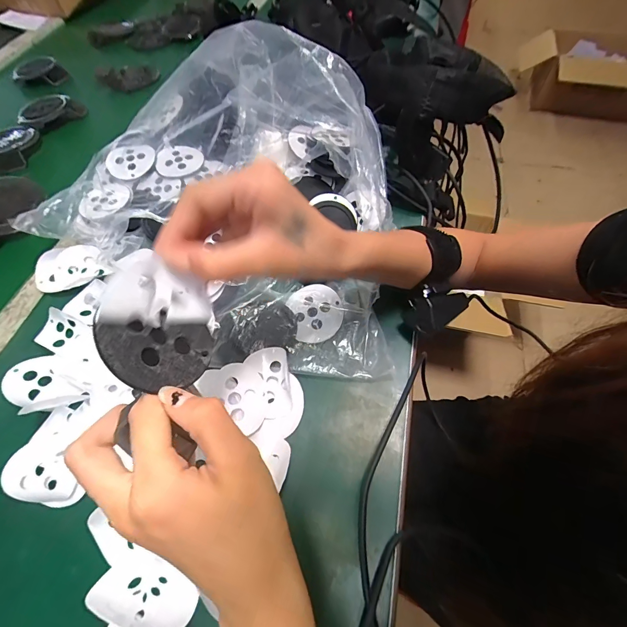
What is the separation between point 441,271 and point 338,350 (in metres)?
0.119

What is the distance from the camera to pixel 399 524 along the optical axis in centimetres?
24.4

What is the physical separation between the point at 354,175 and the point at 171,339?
0.262m

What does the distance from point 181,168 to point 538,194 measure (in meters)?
1.506

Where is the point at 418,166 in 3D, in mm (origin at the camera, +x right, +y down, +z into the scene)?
(132, -185, 409)

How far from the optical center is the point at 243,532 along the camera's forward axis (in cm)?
14.3

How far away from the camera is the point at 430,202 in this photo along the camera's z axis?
0.395m

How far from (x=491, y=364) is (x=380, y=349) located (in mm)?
915

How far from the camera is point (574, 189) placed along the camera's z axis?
1405mm

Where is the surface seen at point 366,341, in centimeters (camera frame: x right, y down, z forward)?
(5.1, 2.7, 31.0)

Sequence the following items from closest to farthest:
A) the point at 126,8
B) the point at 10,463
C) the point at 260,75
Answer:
the point at 10,463, the point at 260,75, the point at 126,8

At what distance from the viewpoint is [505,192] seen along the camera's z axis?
1355 mm

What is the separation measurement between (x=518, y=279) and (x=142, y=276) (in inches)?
11.84

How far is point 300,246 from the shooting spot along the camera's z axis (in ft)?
0.634

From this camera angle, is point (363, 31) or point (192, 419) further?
point (363, 31)

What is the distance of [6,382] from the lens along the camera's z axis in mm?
286

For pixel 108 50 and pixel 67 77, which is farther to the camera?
pixel 108 50

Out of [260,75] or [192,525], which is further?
[260,75]

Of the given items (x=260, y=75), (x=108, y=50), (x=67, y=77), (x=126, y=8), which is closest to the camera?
(x=260, y=75)

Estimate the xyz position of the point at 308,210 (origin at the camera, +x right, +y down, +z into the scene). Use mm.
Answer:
(-3, -63, 197)

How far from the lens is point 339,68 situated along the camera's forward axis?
400 millimetres

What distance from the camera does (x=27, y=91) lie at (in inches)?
24.98

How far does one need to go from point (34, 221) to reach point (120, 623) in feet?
1.263
